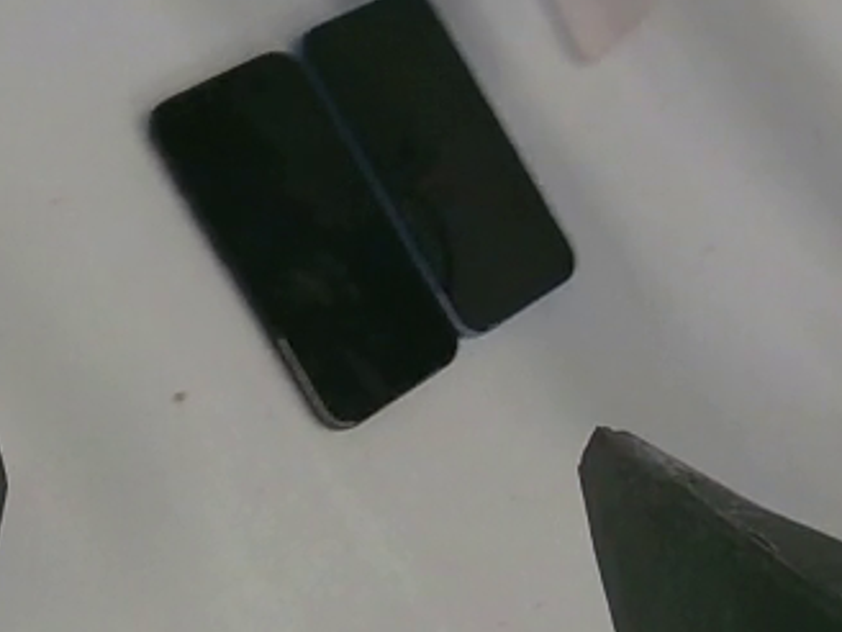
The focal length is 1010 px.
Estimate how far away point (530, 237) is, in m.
0.434
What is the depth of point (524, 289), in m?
0.429
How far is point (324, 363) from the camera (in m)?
0.392
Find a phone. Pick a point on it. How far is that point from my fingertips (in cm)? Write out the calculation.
Where the fingertips would meet: pixel (289, 436), depth ≈ 14.9 cm
Phone: pixel (260, 160), depth ≈ 40.0 cm
Ahead = object depth - fingertip depth = 40.0 - 14.9 = 25.1 cm
Right of the fingertips ≈ -1.4 cm
Down from the fingertips ≈ -8.0 cm
Straight-line distance = sqrt(ahead^2 + right^2 + down^2) = sqrt(25.1^2 + (-1.4)^2 + (-8.0)^2) = 26.4 cm
